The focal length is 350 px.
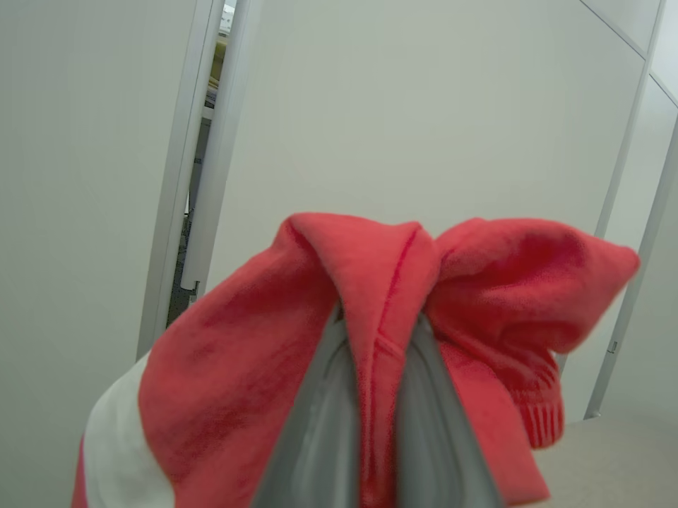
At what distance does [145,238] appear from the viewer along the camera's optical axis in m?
0.498

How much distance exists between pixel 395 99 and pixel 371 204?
7.21 inches

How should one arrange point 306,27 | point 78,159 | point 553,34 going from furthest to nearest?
1. point 553,34
2. point 306,27
3. point 78,159

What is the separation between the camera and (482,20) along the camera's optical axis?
0.597 meters

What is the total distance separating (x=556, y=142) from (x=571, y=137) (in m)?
0.057

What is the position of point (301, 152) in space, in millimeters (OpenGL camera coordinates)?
(-58, 158, -545)

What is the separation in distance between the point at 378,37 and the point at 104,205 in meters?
0.462

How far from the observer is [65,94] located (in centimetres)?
42.3

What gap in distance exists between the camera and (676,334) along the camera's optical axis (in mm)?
705

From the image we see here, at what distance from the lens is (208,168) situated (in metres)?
0.508

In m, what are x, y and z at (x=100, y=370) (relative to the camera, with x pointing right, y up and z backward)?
(-0.332, -0.163, -0.513)

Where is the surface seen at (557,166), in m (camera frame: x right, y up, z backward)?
(0.537, 0.216, -0.787)

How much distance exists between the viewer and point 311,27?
49.9 cm

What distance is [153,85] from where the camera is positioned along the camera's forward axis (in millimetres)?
456

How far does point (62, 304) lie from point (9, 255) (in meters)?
0.082

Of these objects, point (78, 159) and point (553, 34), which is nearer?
point (78, 159)

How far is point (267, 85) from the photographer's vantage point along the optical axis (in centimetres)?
50.2

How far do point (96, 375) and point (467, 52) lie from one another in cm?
79.5

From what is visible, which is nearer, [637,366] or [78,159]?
[78,159]

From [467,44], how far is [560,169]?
0.412m

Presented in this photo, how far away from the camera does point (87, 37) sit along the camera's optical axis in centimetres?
41.7

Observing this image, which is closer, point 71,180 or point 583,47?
point 71,180

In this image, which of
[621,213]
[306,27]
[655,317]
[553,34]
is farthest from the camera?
[621,213]
